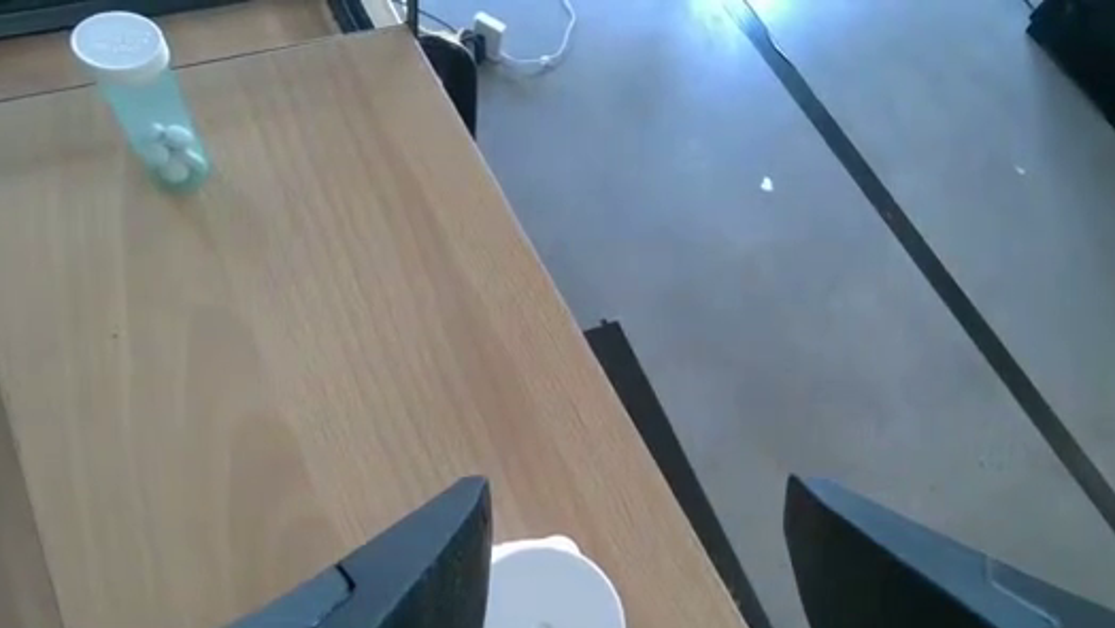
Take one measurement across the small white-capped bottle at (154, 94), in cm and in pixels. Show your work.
Physical size ≈ 2.5 cm
Edge pixels: (116, 118), (176, 82)
Size in the image = √((176 - 116)² + (118 - 82)²) = 70 px
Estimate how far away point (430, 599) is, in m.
0.073
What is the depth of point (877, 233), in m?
1.732
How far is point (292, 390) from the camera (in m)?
0.242
